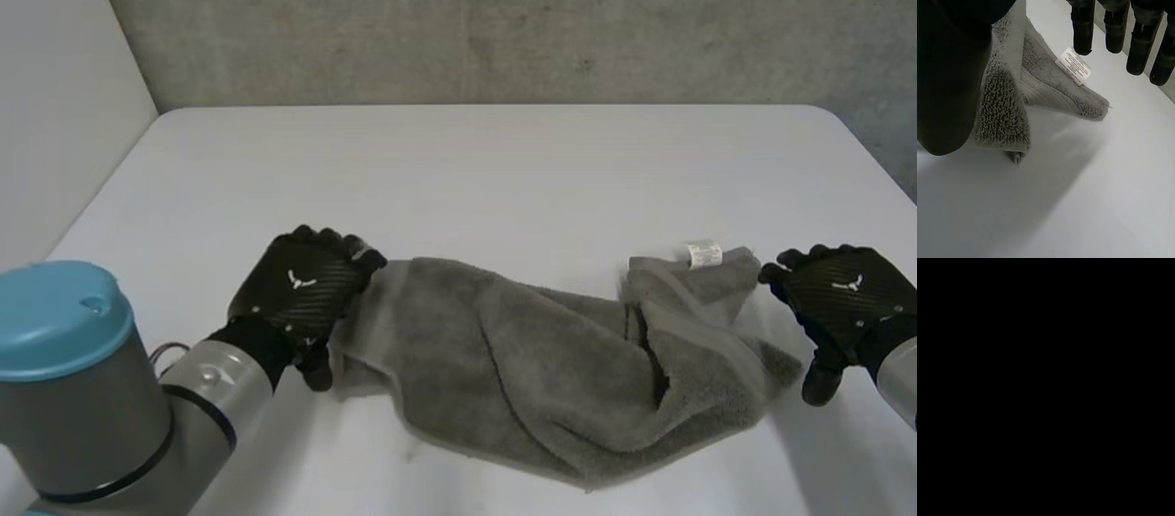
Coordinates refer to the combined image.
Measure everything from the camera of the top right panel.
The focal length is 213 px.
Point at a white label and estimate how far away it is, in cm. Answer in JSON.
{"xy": [1074, 65], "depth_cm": 28.6}
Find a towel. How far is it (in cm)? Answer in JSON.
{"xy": [1038, 75], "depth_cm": 25.2}
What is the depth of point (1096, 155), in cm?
23.6
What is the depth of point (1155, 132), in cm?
38.9
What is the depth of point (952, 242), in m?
0.114
